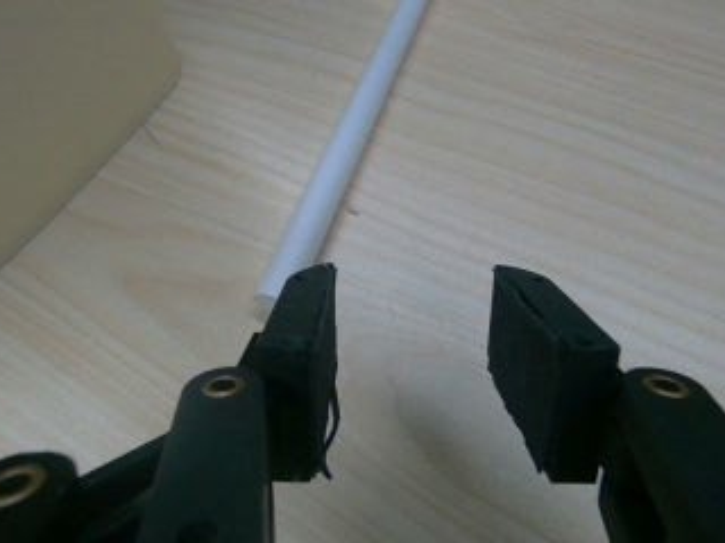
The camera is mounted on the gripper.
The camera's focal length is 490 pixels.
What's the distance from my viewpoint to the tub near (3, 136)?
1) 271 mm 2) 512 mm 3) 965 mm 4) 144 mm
4
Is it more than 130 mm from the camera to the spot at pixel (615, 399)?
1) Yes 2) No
2
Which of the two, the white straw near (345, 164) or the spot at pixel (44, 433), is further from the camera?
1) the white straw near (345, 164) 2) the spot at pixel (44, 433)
1
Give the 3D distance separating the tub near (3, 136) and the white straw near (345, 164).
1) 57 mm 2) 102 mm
2
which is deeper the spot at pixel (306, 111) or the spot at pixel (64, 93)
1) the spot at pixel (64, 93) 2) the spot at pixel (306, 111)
2
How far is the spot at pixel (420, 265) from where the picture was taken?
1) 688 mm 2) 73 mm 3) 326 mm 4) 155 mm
4
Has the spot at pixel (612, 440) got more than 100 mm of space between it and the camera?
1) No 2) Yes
1
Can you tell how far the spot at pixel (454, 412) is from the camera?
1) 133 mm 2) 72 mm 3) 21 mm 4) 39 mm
1
